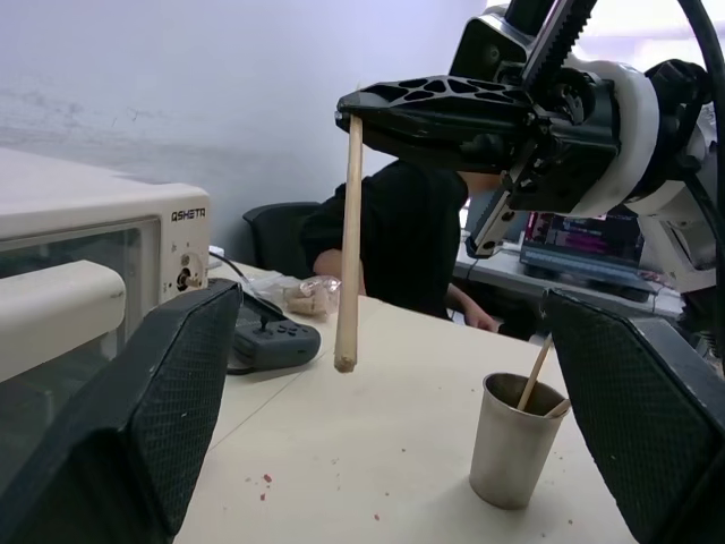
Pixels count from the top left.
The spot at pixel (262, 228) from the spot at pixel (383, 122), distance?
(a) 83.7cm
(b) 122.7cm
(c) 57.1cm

a

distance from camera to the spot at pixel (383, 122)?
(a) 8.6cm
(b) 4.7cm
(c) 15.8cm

c

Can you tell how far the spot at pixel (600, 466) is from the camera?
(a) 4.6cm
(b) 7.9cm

b

